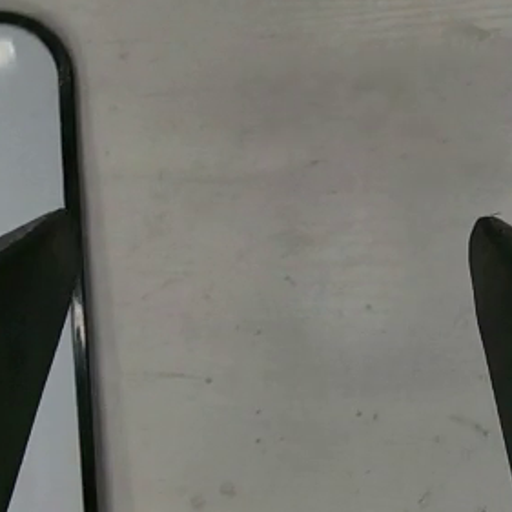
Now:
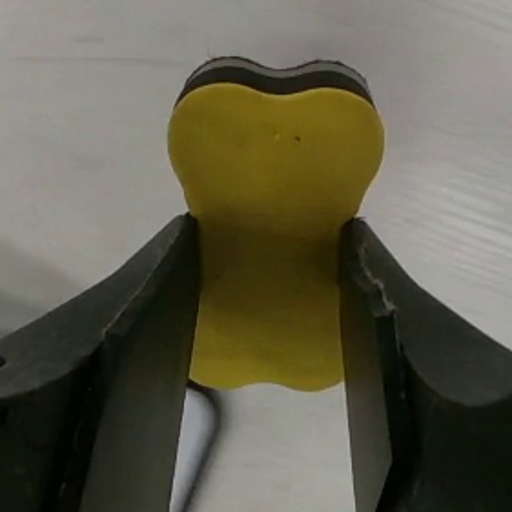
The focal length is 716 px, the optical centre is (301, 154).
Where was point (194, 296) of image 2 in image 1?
on the gripper
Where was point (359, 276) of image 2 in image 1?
on the gripper
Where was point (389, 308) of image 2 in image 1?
on the gripper
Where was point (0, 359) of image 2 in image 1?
on the gripper
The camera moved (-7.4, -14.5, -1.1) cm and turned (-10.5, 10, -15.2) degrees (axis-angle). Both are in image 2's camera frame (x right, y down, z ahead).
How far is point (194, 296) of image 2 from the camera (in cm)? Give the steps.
Match in image 1: it moves with the camera, so can't triangulate
Estimated depth ~ 13.0 cm
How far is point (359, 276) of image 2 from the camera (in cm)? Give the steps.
Match in image 1: it moves with the camera, so can't triangulate
Estimated depth ~ 10.9 cm
